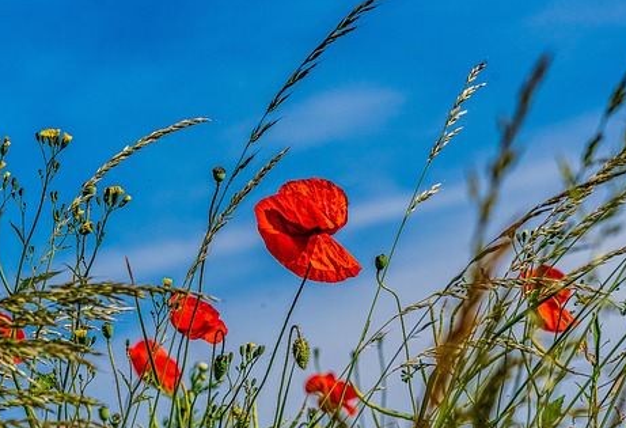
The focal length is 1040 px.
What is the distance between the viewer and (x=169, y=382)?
281 centimetres

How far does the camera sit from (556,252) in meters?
1.86

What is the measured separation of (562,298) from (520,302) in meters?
0.30

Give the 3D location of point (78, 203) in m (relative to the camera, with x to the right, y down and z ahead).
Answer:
(-0.61, -0.03, 2.70)

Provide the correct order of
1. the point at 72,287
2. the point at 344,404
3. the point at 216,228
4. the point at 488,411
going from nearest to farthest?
1. the point at 488,411
2. the point at 72,287
3. the point at 216,228
4. the point at 344,404

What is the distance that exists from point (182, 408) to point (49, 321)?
1.37 metres

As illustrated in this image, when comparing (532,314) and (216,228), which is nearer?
(532,314)

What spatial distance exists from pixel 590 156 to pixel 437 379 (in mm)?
528

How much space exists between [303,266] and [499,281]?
1.36 meters

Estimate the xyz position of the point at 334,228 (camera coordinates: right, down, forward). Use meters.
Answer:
(0.06, 0.04, 3.02)

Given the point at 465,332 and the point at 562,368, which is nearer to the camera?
the point at 465,332

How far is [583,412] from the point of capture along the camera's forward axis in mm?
2121

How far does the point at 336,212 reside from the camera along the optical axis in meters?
3.04

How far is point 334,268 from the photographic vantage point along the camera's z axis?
9.72 ft

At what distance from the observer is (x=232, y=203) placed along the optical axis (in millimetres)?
2359

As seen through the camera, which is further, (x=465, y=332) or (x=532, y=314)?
(x=532, y=314)

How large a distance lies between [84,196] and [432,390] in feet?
5.59

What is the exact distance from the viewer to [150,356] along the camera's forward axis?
2.48 meters

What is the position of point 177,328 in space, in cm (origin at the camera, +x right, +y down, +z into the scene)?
(-36, 30, 271)

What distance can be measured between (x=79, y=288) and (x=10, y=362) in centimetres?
14

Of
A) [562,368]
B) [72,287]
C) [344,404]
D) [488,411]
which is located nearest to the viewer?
[488,411]

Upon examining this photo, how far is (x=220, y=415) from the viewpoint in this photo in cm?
264

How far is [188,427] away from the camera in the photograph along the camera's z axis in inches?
102
